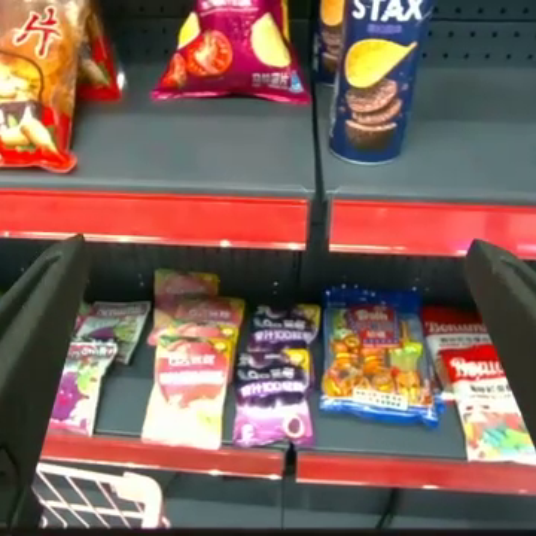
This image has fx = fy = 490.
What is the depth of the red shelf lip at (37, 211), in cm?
40.8
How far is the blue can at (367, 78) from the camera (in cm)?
38.8
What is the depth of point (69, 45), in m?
0.451
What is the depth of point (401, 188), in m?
0.388
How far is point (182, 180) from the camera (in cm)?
40.0
